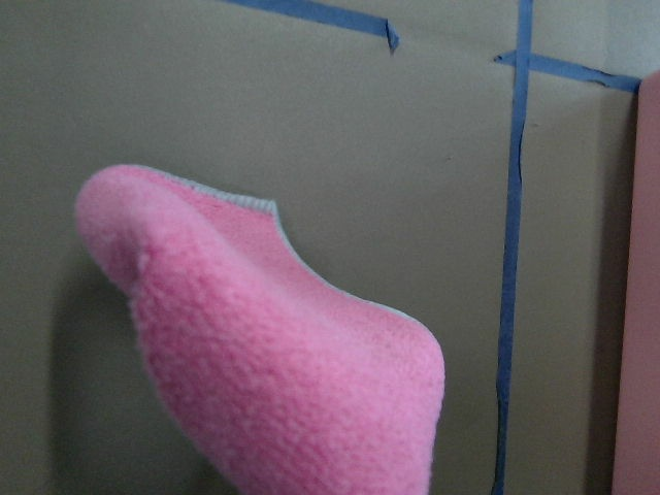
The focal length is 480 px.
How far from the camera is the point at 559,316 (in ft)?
0.95

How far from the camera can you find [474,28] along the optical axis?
27.4 cm

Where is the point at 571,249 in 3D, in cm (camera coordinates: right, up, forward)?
(14.8, -0.2, 29.4)

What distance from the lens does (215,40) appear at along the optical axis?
0.23 meters

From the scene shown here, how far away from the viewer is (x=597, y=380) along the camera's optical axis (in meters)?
0.30

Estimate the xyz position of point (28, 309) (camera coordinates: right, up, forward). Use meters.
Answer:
(-0.131, -0.028, 0.205)

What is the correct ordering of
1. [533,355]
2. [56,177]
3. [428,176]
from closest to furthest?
[56,177] → [428,176] → [533,355]

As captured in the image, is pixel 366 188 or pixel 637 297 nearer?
pixel 366 188

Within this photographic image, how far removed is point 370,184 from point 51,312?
0.16 meters

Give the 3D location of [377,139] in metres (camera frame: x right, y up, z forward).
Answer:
(0.025, 0.057, 0.255)

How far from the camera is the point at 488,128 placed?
0.907 feet

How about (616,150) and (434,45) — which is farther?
(616,150)

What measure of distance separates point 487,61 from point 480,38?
0.01 metres

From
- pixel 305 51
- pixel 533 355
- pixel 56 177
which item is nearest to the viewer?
pixel 56 177

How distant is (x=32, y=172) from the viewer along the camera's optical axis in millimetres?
206

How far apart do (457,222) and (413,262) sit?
36 mm

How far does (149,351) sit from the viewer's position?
0.456ft

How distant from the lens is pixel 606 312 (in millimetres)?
301

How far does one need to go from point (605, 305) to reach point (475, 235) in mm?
104

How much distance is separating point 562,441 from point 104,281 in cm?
27.5

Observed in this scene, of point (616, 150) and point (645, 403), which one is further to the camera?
point (616, 150)

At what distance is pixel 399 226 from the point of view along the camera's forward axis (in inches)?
10.21

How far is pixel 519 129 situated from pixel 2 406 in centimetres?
29.8
